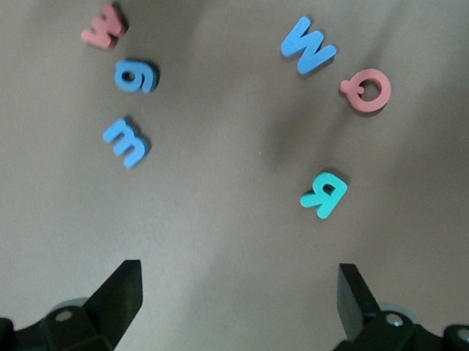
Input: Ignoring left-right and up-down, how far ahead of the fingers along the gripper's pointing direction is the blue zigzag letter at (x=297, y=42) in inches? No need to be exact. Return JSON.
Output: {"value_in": 4}
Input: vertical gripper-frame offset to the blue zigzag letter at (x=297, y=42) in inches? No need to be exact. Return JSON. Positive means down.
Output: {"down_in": -6}
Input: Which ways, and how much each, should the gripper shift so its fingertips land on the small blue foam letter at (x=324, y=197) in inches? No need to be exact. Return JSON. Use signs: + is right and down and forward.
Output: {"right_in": 2, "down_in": -1, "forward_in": 4}
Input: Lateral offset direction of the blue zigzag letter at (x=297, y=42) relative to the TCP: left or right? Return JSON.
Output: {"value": "right"}
